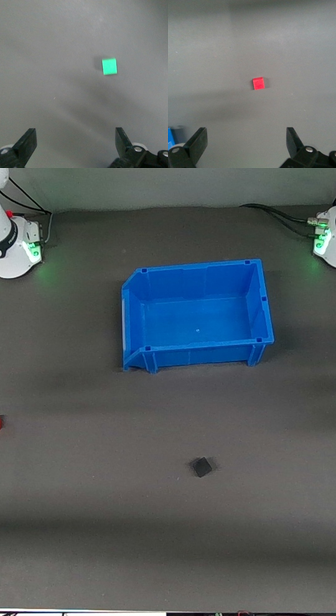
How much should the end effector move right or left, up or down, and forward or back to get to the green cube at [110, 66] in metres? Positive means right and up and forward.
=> [0.079, 0.096, 0.217]
